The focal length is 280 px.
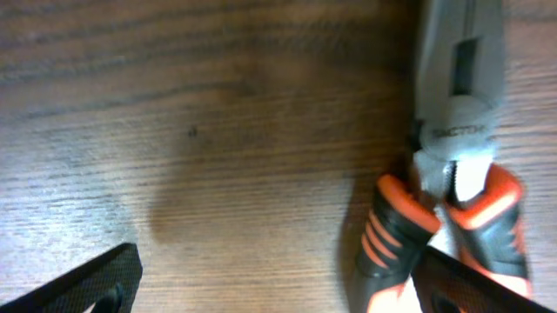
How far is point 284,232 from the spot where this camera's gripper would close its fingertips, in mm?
9

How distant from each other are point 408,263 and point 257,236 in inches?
1.92

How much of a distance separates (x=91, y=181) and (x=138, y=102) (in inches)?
1.38

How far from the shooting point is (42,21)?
7.2 centimetres

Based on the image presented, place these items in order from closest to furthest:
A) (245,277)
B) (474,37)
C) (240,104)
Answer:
(474,37) < (240,104) < (245,277)

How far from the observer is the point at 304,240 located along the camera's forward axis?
0.100 m

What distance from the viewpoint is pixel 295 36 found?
70mm

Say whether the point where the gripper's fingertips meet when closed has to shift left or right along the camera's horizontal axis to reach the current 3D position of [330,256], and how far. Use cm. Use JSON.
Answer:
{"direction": "right", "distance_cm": 2.0}

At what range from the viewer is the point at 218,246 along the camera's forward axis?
103mm

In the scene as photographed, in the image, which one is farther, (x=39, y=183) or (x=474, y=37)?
(x=39, y=183)

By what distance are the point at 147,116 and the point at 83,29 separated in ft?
0.086

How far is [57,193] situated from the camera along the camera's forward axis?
0.096 meters

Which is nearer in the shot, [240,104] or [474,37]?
[474,37]

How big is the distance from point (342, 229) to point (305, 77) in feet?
0.173

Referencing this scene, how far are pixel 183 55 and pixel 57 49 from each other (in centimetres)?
3.4

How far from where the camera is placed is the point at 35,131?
0.086 m

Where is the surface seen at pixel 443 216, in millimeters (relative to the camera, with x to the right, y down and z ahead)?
(54, 20, 91)

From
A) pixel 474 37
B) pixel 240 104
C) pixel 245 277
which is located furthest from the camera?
pixel 245 277

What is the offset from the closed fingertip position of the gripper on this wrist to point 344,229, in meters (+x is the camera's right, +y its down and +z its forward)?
(0.023, -0.010, 0.002)

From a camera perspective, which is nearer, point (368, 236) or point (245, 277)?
point (368, 236)

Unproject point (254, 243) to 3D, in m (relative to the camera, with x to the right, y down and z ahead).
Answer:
(-0.008, 0.031, 0.101)

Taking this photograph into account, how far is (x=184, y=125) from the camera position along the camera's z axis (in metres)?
0.083

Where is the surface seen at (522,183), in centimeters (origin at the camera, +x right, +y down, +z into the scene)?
(7.5, 0.8, 8.5)

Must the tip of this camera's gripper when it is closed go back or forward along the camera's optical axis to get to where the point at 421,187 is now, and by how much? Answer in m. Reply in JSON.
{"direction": "back", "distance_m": 0.023}

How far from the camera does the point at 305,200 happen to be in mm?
92

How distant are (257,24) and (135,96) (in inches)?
1.56

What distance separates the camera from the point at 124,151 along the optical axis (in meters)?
0.088
